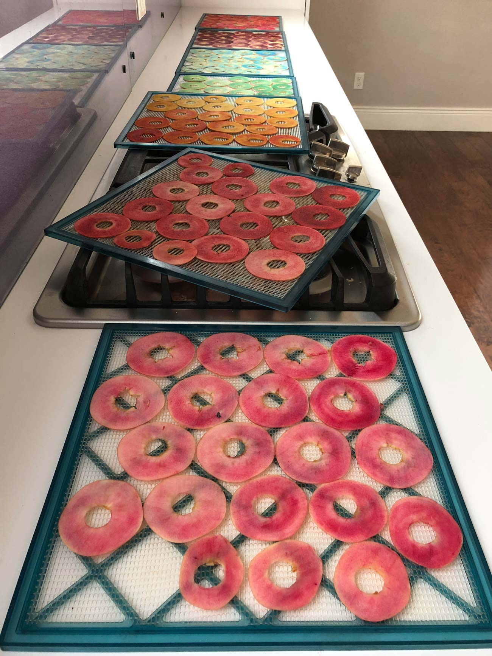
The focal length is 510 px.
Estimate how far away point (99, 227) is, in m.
0.753
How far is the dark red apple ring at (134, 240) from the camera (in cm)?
73.1
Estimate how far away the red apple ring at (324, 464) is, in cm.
50.0
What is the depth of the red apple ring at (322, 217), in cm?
79.1
